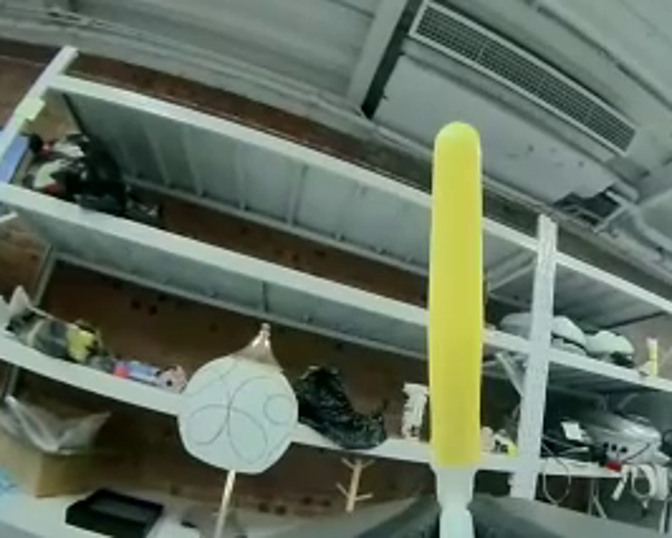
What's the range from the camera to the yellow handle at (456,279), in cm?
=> Approx. 9 centimetres.
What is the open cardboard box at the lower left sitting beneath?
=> A shelf.
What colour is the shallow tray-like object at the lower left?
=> Black.
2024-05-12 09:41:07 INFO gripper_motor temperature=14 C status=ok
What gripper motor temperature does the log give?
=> The log gives a gripper motor temperature of 14 C.
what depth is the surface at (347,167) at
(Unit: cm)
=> Approx. 135 centimetres.
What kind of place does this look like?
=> It looks like a storage area or workshop with metal shelving against a brick-like wall.
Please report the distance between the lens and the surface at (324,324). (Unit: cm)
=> Approx. 173 centimetres.
